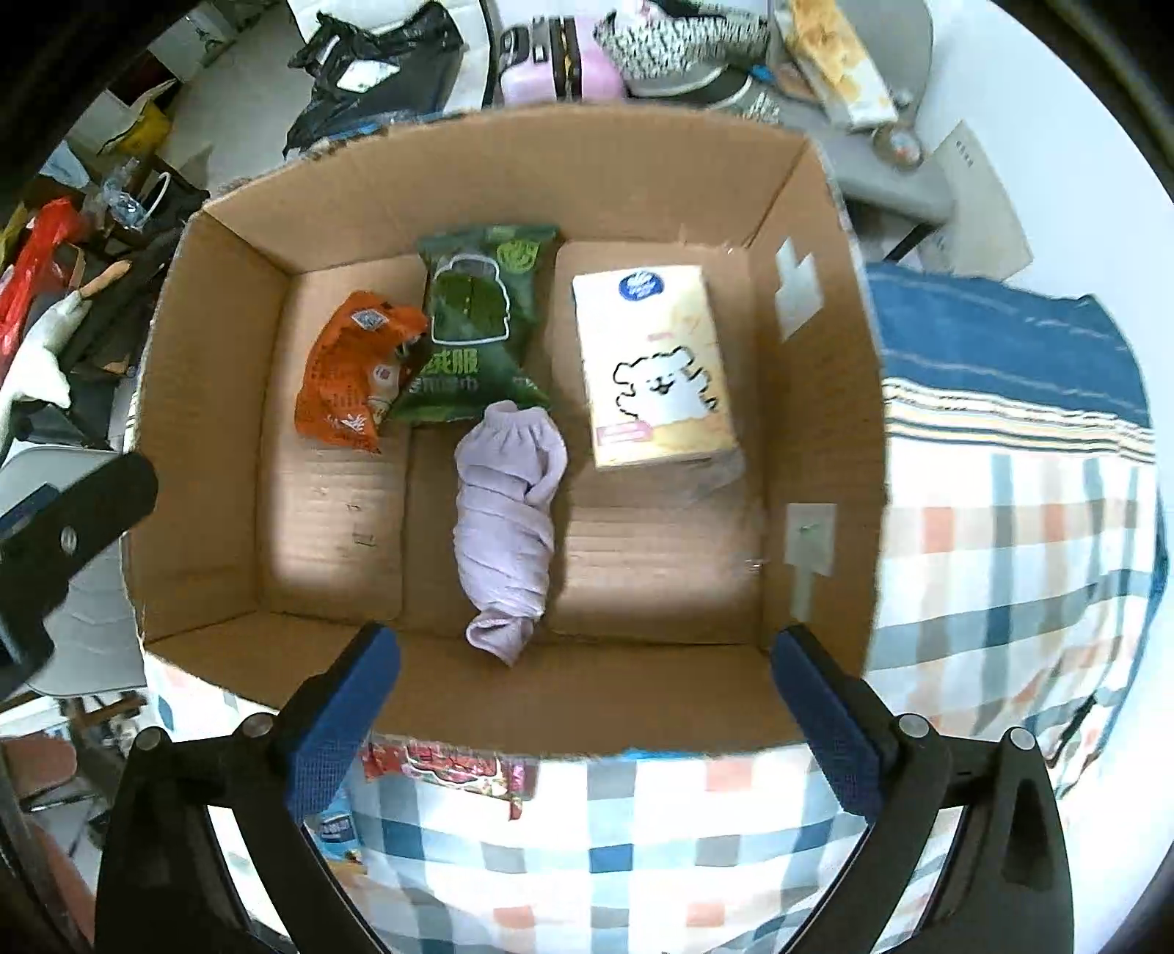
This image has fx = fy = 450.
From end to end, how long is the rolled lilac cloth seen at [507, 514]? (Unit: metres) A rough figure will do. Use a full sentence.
Measured end to end, the rolled lilac cloth seen at [507, 514] is approximately 0.11 m.
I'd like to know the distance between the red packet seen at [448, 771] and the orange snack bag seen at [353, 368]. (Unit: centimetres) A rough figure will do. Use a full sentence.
The distance separating the red packet seen at [448, 771] and the orange snack bag seen at [353, 368] is roughly 24 cm.
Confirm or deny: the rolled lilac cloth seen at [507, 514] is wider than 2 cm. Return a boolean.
True
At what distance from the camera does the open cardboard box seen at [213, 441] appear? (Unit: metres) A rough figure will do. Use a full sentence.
In this image, the depth of the open cardboard box seen at [213, 441] is roughly 0.21 m.
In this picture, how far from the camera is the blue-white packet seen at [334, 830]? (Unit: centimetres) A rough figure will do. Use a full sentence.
The blue-white packet seen at [334, 830] lies at roughly 21 cm from the camera.
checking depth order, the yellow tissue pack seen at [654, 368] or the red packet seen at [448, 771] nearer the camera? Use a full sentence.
The nearer to the camera, of the yellow tissue pack seen at [654, 368] and the red packet seen at [448, 771], is the yellow tissue pack.
